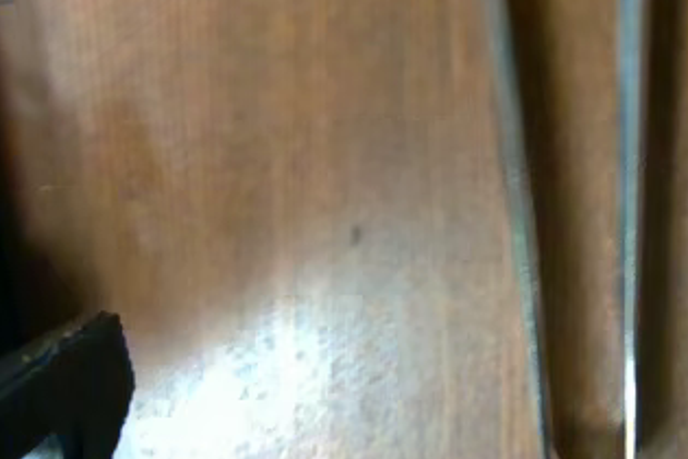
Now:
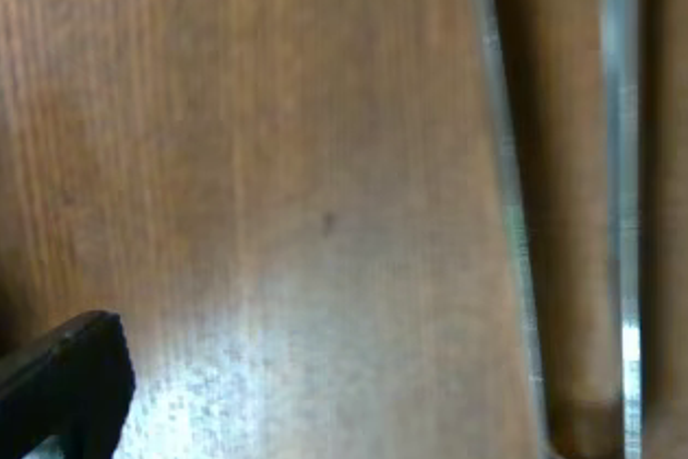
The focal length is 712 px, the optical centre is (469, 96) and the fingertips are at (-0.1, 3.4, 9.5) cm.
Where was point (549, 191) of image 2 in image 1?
[564, 221]
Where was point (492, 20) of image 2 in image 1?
[509, 51]
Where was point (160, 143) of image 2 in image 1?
[210, 150]
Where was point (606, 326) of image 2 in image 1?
[615, 352]
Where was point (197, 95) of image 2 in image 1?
[242, 109]
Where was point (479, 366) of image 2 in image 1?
[493, 377]
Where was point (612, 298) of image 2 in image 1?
[621, 326]
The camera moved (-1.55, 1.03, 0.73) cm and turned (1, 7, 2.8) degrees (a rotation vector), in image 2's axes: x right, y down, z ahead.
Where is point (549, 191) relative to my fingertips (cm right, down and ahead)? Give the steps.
Same point in image 1: (564, 221)
Lens distortion: small
Corrected for the turn = (564, 221) rotated by (-1, -7, -2.8) degrees = (483, 230)
Parallax in x = 483 - 549 = -66 px
Pixels from centre = 483 - 469 = 14 px
Depth = (focal length * move right - pixels from centre * move ahead) / parallax = (712 * (-1.55) - 14 * 0.73) / (-66) = (-1103.6 - 10.22) / (-66) = -1113.82 / (-66) = 16.9 cm
Right of the camera = (x - centre x) * depth / focal length = (549 - 469) * 16.9 / 712 = 1.9 cm
Down from the camera = (y - centre y) * depth / focal length = (191 - 96) * 16.9 / 712 = 2.3 cm
From the fingertips = (right, down, depth) - fingertips = (1.9, 2.3, 16.9) - (-0.1, 3.4, 9.5) = (2.0, -1.1, 7.4) cm
Between the fingers? no
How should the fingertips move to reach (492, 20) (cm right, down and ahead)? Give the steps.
Same point in image 1: (509, 51)
Lens distortion: small
Corrected for the turn = (509, 51) rotated by (-1, -7, -2.8) degrees = (420, 64)
Parallax in x = 420 - 492 = -72 px
Pixels from centre = 420 - 469 = -49 px
Depth = (focal length * move right - pixels from centre * move ahead) / parallax = (712 * (-1.55) - (-49) * 0.73) / (-72) = (-1103.6 - (-35.77)) / (-72) = -1067.83 / (-72) = 14.8 cm
Right of the camera = (x - centre x) * depth / focal length = (492 - 469) * 14.8 / 712 = 0.5 cm
Down from the camera = (y - centre y) * depth / focal length = (20 - 96) * 14.8 / 712 = -1.6 cm
From the fingertips = (right, down, depth) - fingertips = (0.5, -1.6, 14.8) - (-0.1, 3.4, 9.5) = (0.6, -5.0, 5.3) cm
Between the fingers? no
